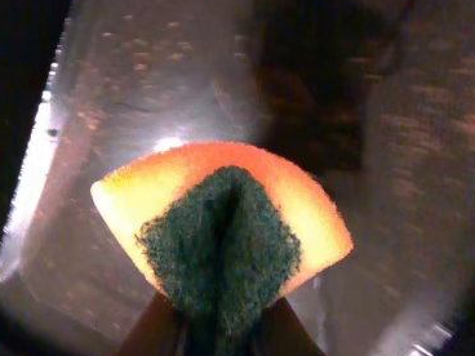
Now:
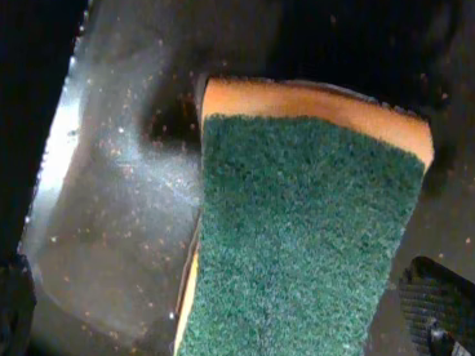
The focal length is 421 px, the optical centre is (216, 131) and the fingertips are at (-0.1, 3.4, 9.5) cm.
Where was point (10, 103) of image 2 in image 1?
[3, 99]
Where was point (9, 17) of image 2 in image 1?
[8, 23]
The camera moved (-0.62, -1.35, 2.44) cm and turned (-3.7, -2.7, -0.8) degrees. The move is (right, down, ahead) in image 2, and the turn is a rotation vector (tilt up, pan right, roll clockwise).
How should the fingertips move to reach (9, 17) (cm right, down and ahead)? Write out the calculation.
Same point in image 1: (8, 23)
Lens distortion: small
With the camera's turn undone = (8, 23) rotated by (3.7, 2.7, 0.8) degrees = (30, -7)
Shift in y = -7 − 17 = -24 px
Pixels from centre = -7 − 131 = -138 px
Depth = (focal length × move down − pixels from centre × move ahead) ÷ shift = (421 × (-1.35) − (-138) × 2.44) ÷ (-24) = (-568.35 − (-336.72)) ÷ (-24) = -231.63 ÷ (-24) = 9.7 cm
Right of the camera = (x − centre x) × depth ÷ focal length = (9 − 216) × 9.7 ÷ 421 = -4.8 cm
Down from the camera = (y − centre y) × depth ÷ focal length = (17 − 131) × 9.7 ÷ 421 = -2.6 cm
From the fingertips = (right, down, depth) − fingertips = (-4.8, -2.6, 9.7) − (-0.1, 3.4, 9.5) = (-4.7, -6.0, 0.2) cm
Between the fingers? no
